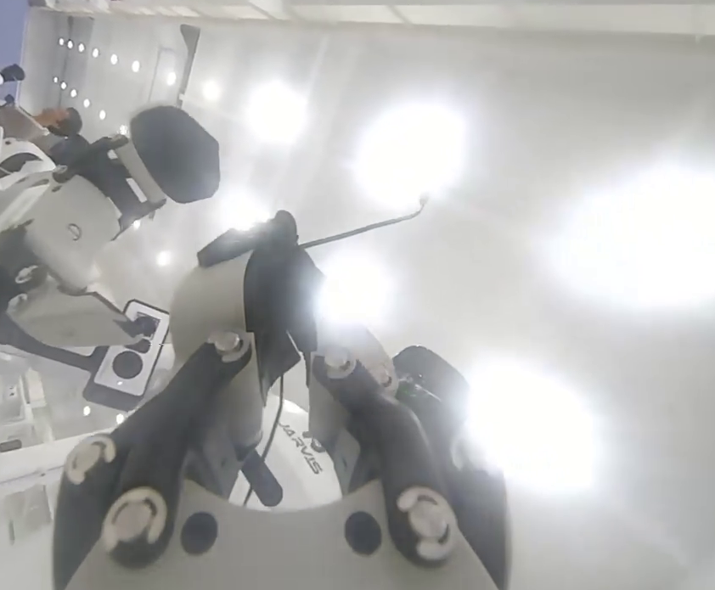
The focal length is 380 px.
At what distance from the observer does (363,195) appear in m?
3.034

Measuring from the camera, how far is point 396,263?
2993 millimetres

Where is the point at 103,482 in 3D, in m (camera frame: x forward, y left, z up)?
(0.068, 0.049, -0.036)

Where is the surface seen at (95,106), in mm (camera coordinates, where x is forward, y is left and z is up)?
(5551, 4509, 3241)

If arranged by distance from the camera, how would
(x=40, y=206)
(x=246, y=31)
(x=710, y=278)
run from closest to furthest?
(x=40, y=206) → (x=710, y=278) → (x=246, y=31)

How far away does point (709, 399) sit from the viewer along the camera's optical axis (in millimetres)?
1999

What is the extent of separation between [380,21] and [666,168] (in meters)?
2.010

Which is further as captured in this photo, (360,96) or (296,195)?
(296,195)

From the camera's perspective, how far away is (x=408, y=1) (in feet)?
7.458

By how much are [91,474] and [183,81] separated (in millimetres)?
6089

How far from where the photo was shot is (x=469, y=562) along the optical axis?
0.071 m

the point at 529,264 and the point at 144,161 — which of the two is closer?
the point at 144,161

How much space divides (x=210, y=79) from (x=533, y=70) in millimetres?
3924

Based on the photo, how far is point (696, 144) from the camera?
2012 mm

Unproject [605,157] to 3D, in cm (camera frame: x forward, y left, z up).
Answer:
(219.0, -125.6, 73.5)

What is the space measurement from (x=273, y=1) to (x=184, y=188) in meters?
3.644

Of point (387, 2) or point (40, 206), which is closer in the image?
point (40, 206)

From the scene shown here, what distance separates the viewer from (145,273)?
5.385 meters

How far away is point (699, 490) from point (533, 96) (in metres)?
2.108

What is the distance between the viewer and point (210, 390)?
0.088 metres

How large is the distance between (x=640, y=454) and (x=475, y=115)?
205.8cm

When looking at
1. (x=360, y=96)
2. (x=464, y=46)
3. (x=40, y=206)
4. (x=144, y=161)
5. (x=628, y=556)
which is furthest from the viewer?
(x=360, y=96)

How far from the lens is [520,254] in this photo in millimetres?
2447
